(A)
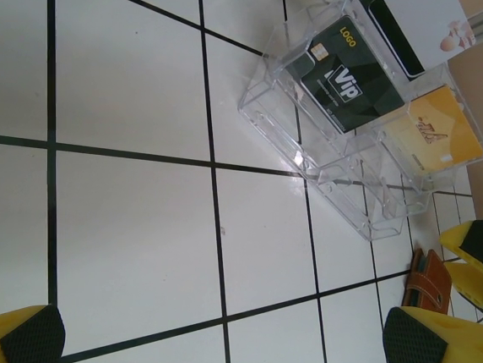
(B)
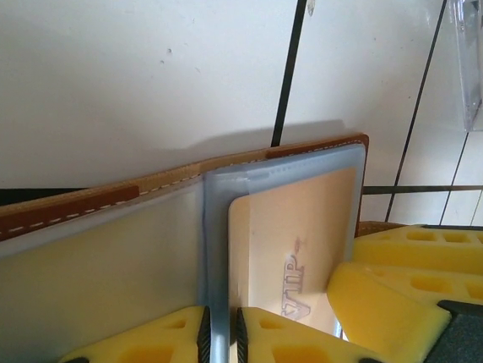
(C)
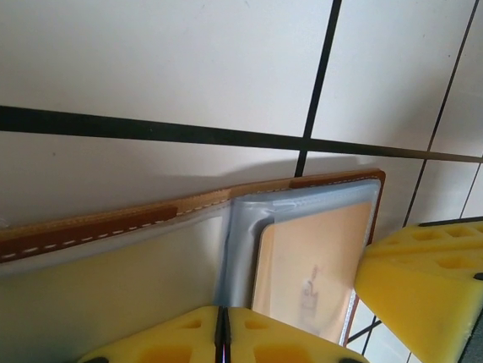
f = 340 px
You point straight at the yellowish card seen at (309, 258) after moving three centimetres to the right and one centimetre up.
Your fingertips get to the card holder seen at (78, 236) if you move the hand three centimetres to the left, four centimetres up and one centimetre back.
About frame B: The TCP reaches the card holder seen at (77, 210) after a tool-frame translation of three centimetres to the left, four centimetres up and one centimetre back.
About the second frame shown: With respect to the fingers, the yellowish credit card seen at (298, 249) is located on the right.
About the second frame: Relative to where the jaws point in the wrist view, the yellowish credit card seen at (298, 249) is one centimetre up.
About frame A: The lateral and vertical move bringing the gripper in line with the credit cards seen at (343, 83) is nine centimetres to the right and four centimetres up.
